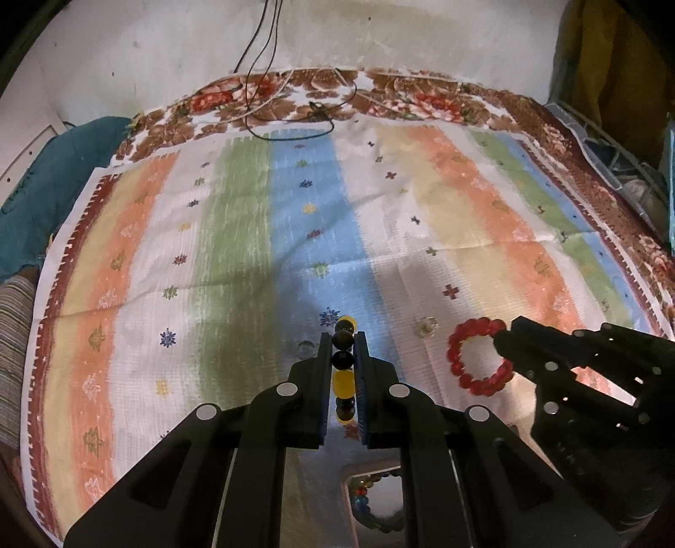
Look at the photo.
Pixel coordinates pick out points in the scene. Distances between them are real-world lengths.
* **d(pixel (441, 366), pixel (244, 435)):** 22.7 cm.
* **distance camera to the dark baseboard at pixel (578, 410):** Not in view.
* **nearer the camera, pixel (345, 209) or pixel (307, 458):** Pixel (307, 458).
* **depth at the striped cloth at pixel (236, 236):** 32.5 cm.
